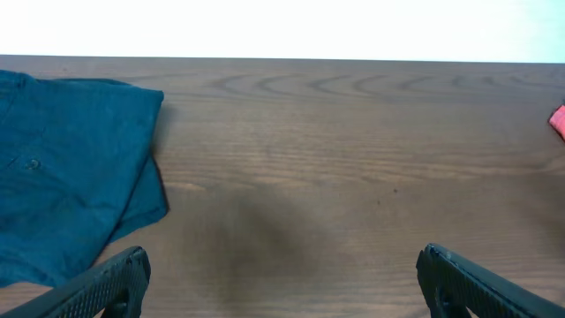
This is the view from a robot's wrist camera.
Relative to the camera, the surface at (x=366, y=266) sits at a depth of three hundred sixty-seven millimetres.
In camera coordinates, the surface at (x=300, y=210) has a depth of four hundred twelve millimetres.
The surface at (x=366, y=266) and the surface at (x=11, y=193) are four hundred forty-five millimetres apart.
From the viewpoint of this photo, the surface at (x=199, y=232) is three hundred eighty millimetres away.
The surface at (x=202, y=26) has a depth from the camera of five hundred ninety millimetres.
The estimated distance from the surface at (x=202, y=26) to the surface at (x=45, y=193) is four hundred eighteen millimetres.
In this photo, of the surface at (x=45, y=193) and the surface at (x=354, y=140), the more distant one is the surface at (x=354, y=140).
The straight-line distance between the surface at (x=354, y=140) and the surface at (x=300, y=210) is one hundred seventy-seven millimetres.
